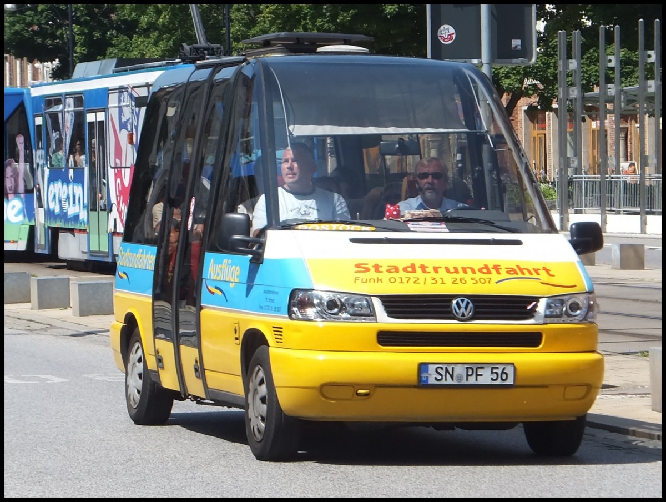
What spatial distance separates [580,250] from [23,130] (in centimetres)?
2358

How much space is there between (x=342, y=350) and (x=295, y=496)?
0.93m

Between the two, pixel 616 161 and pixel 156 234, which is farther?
pixel 616 161

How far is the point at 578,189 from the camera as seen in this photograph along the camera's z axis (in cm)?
3562

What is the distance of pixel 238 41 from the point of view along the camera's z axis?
177 ft

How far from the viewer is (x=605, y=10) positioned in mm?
40219

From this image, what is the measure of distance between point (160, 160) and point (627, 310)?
10.3 metres

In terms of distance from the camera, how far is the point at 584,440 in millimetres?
9219

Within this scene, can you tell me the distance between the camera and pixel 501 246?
799cm

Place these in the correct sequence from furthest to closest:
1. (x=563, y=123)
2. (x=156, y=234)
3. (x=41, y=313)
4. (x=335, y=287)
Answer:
(x=563, y=123) → (x=41, y=313) → (x=156, y=234) → (x=335, y=287)

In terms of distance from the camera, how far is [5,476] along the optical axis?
300 inches

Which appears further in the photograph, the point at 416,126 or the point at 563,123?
the point at 563,123

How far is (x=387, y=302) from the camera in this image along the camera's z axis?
24.7ft

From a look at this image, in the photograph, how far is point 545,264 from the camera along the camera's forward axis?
311 inches

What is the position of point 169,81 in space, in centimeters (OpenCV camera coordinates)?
(-113, -117, 1012)

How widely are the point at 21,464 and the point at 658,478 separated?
11.3ft

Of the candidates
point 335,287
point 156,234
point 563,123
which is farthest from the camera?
point 563,123

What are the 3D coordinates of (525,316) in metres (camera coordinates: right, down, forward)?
(1.01, 0.35, 7.70)

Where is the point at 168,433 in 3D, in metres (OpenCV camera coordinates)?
(-1.07, 1.19, 9.52)

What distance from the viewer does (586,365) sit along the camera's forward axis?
7770 mm

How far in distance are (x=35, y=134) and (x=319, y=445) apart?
22.3 metres

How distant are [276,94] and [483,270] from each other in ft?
5.57

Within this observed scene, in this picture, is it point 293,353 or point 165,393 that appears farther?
point 165,393
